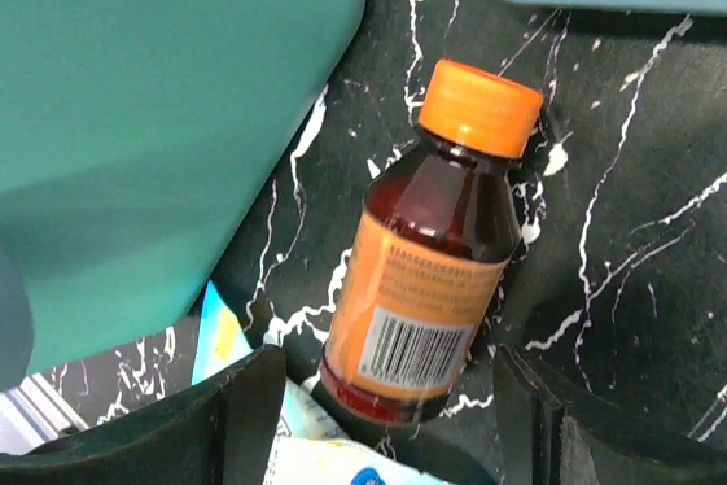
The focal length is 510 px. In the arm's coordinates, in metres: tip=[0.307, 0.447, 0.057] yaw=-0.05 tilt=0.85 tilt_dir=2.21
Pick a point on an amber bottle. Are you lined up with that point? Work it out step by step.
Amber bottle: pixel (428, 285)
Spot straight below the gripper: (387, 354)
Offset right in the picture ≈ 0.017 m
Offset up in the picture ≈ 0.024 m
Picture right, in the arm's axes = (cos(yaw), sin(yaw)) = (cos(-0.05), sin(-0.05)) = (0.999, -0.050)
Picture up, in the arm's axes = (-sin(yaw), cos(yaw)) = (0.050, 0.999)
Move = offset right × picture right + offset up × picture up = 0.017 × (0.999, -0.050) + 0.024 × (0.050, 0.999) = (0.018, 0.023) m
Goal = tip + move = (0.307, 0.447) + (0.018, 0.023) = (0.325, 0.470) m
Length of the move = √(0.018² + 0.023²) = 0.029 m
Lined up (within 0.02 m)? 0.029 ≥ 0.02, so no
